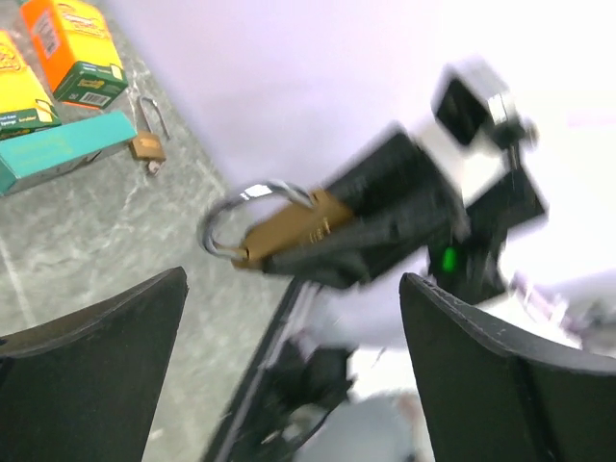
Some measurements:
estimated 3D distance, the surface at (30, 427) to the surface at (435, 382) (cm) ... 9.5
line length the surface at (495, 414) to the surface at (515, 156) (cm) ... 22.2
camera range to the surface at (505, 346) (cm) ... 7.5
